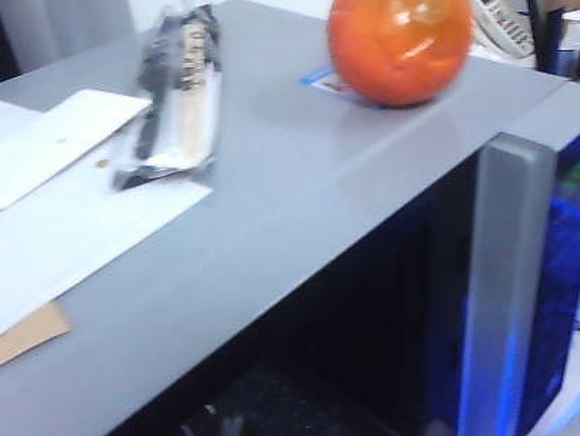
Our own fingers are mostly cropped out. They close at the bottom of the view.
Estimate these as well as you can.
The wrapped dark packet right of the gripper? -> No
My fingers vs the orange: how far apart, left to right in inches? Reply in plain English. -> Roughly 2.3 in to the right for the orange.
Depth to the orange, please. Answer in inches. Reply in plain English. -> The camera is 12.3 in from the orange.
